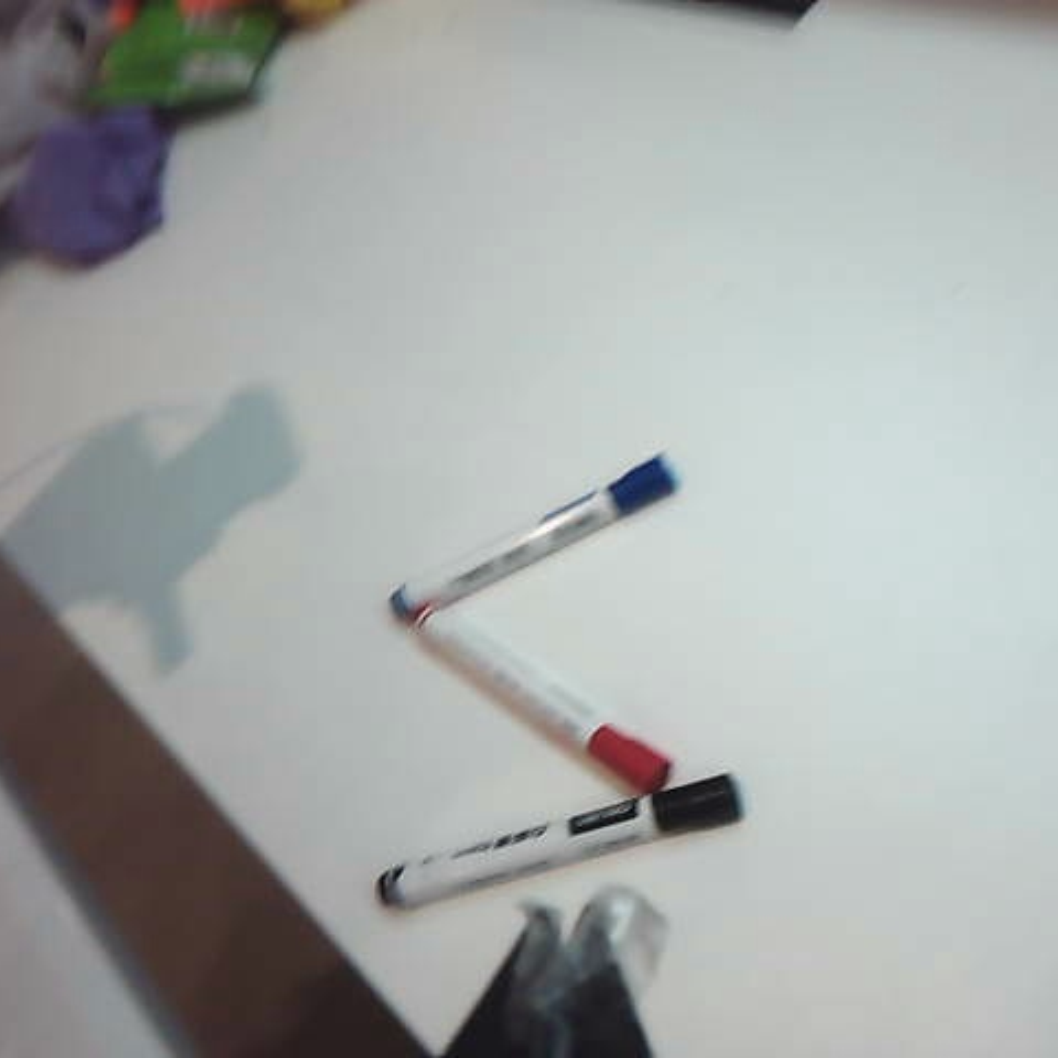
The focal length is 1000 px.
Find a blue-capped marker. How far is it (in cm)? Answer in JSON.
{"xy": [649, 479], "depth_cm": 45.8}
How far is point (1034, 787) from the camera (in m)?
0.348
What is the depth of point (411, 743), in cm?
43.2
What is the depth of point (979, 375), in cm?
45.4
